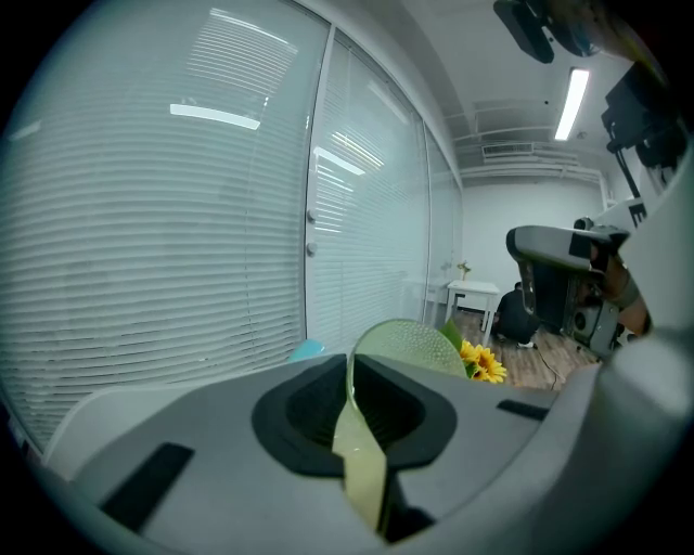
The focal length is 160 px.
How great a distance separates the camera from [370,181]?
0.648 m

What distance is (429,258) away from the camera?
50.86 inches

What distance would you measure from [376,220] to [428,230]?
30.01 inches

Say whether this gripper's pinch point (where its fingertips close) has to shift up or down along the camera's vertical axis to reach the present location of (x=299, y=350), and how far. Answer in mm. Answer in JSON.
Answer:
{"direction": "down", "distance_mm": 122}

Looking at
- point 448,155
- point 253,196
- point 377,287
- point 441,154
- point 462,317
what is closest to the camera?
point 253,196

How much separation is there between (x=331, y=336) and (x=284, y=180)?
1.762ft

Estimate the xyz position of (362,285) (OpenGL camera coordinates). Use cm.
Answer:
(6.0, -4.1, -69.1)

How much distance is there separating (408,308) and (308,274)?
868mm

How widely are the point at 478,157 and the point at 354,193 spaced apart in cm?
369.7

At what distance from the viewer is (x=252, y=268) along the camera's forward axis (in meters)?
0.366

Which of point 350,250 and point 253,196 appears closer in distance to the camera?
point 253,196

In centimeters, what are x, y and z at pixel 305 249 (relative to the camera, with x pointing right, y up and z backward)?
(-12.0, 7.2, -44.0)

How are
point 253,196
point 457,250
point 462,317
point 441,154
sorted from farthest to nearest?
point 462,317 > point 457,250 > point 441,154 > point 253,196

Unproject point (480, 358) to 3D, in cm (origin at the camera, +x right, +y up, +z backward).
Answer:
(25.8, -16.1, -24.7)

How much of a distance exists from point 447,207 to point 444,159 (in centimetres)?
64.1

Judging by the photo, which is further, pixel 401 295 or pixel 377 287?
pixel 401 295

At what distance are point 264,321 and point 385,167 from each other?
2.772ft

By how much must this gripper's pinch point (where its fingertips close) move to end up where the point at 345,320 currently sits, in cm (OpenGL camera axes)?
(-2.1, -12.3, -52.6)

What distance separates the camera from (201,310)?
28.5 cm

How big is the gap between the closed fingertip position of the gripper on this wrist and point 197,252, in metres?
0.377

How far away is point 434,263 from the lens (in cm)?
142.2

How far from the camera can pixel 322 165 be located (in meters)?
0.465

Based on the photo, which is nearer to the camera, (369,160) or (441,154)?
(369,160)

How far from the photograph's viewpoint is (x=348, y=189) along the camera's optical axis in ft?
1.849

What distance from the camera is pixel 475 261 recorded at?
9.464 feet

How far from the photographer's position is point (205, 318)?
292mm

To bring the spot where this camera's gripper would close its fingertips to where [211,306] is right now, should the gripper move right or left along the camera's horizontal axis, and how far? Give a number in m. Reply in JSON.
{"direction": "left", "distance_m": 0.316}
